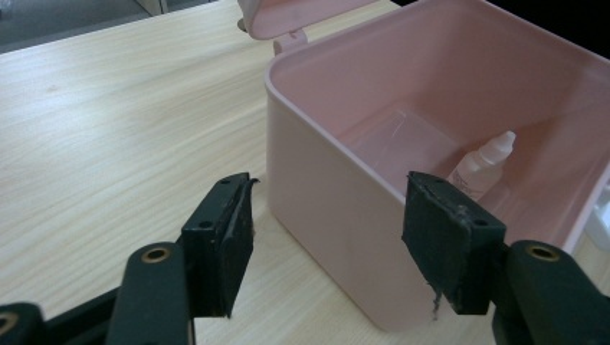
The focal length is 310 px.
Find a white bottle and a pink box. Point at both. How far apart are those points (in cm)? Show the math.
White bottle: at (475, 176), depth ≈ 23.7 cm
Pink box: at (394, 94), depth ≈ 31.0 cm
Offset in the image plane ≈ 9.1 cm
Depth offset = 31.0 - 23.7 = 7.3 cm
Straight-line distance = √(offset in the image plane² + depth offset²) = √(9.1² + 7.3²) = 11.7 cm
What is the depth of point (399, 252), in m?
0.143
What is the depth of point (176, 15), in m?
0.421
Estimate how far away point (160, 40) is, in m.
0.379
